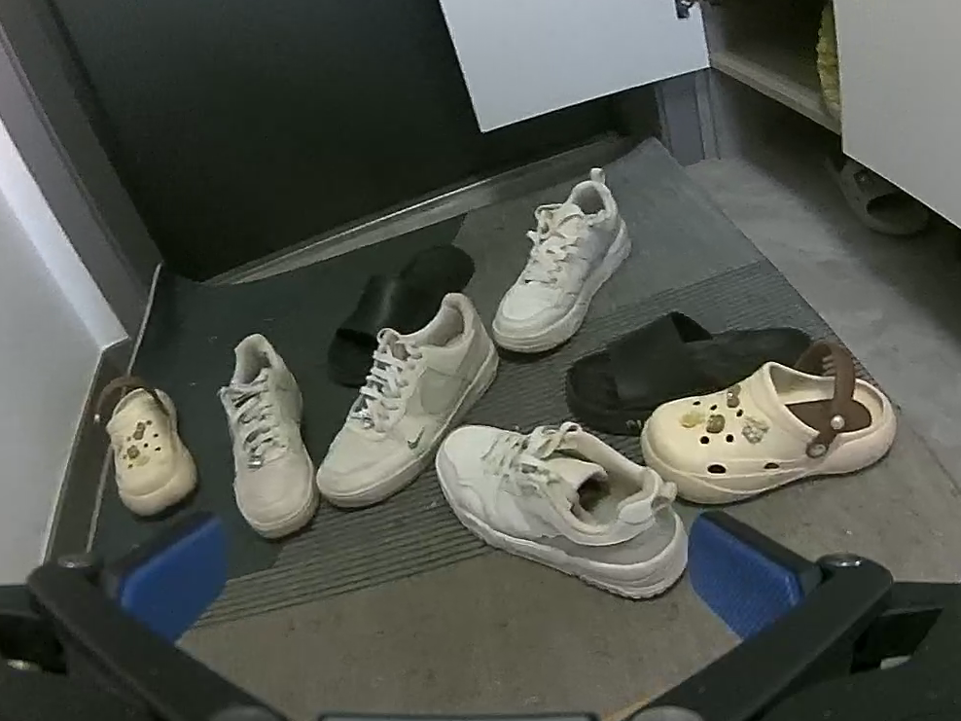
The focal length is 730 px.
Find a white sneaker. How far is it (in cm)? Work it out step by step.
Pixel: (433, 373)
Edges: (325, 496), (474, 310)
Size in the image = √((474 − 325)² + (496 − 310)²) = 238 px
Actual size ≈ 26.9 cm
Depth = focal length × actual size ÷ size in the image = 730 × 26.9 ÷ 238 = 82.5 cm
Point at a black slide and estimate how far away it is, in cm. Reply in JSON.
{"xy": [406, 299], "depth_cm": 97.5}
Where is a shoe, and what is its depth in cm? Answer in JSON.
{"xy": [551, 496], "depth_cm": 60.4}
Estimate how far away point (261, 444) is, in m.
0.801
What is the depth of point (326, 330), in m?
1.066
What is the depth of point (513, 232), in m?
1.122
